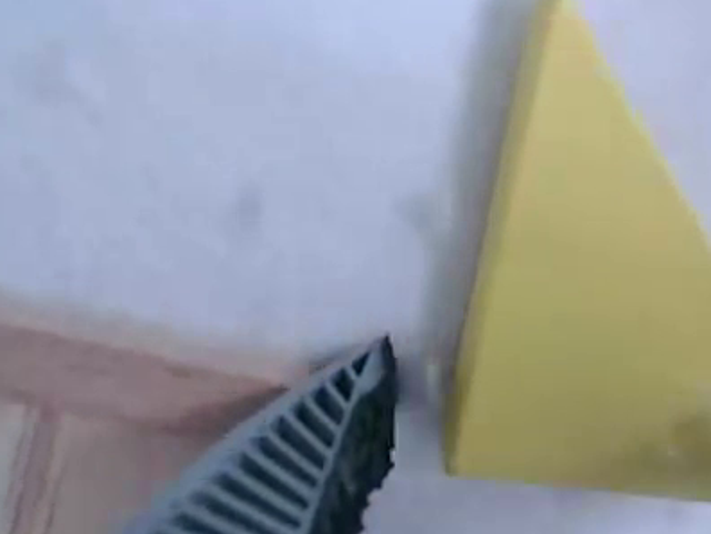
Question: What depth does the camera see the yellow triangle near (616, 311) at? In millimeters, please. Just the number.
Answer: 114

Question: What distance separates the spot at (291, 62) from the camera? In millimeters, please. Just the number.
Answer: 105

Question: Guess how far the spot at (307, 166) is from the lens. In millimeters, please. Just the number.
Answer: 110

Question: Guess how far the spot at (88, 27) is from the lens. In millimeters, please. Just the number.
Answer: 104

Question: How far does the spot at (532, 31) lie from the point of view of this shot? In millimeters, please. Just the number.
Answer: 104

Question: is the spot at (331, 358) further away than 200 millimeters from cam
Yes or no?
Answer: No.

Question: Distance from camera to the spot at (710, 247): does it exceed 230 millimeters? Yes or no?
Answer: No.

